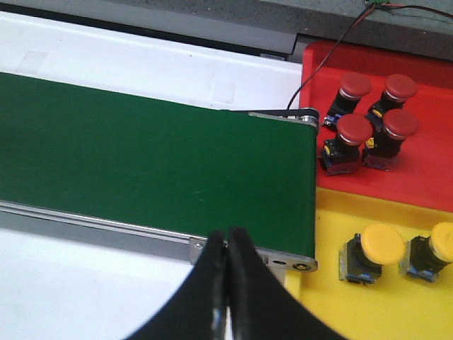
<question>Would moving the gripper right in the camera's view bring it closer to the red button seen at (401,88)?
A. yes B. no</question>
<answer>A</answer>
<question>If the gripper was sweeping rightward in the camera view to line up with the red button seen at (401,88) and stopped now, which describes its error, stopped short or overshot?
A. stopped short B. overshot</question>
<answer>A</answer>
